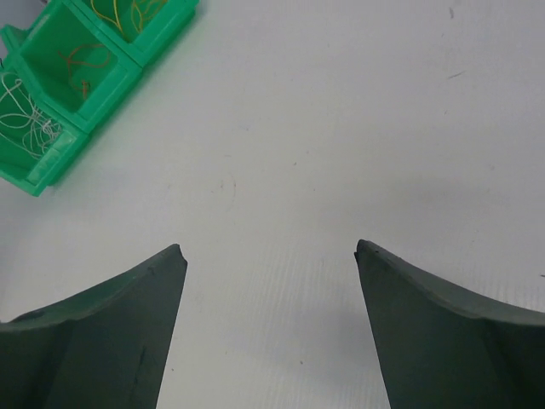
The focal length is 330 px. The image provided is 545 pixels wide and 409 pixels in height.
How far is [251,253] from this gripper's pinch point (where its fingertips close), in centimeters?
18.2

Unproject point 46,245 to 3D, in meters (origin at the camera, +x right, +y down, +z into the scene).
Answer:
(-0.321, 0.055, 0.468)

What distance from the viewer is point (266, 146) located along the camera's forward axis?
0.361 meters

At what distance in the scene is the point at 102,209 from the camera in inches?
17.35

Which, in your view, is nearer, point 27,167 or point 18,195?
point 27,167

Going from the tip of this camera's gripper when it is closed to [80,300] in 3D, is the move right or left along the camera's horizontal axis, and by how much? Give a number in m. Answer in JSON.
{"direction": "left", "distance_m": 0.048}

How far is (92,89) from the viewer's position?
52.7 centimetres

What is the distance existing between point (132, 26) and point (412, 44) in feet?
1.416

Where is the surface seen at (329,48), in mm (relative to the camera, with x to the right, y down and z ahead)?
(64, -178, 373)

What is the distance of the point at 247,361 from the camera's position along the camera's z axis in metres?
0.297

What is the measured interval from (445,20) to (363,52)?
82 mm

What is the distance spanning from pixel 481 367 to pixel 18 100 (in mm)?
678

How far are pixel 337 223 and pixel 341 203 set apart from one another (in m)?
0.020

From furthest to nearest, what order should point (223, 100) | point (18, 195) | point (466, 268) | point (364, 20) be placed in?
point (18, 195), point (223, 100), point (364, 20), point (466, 268)

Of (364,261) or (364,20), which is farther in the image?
(364,20)

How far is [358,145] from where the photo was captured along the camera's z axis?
31.8 centimetres

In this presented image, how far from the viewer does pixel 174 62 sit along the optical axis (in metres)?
0.473

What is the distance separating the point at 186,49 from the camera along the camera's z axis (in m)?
0.473

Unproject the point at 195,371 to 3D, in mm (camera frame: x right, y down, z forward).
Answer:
(-74, 157, 315)

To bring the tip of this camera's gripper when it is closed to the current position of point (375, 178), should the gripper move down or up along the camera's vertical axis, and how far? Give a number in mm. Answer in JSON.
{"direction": "up", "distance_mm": 43}

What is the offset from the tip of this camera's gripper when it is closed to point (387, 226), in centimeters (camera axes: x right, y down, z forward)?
(9.9, -0.1, 13.2)

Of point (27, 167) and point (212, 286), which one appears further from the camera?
point (27, 167)

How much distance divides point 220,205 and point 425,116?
0.724 feet

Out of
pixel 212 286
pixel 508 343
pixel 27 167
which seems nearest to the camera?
pixel 508 343

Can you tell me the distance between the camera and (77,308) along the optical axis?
0.078 m

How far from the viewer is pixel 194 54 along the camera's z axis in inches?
18.15

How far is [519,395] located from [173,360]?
0.329 meters
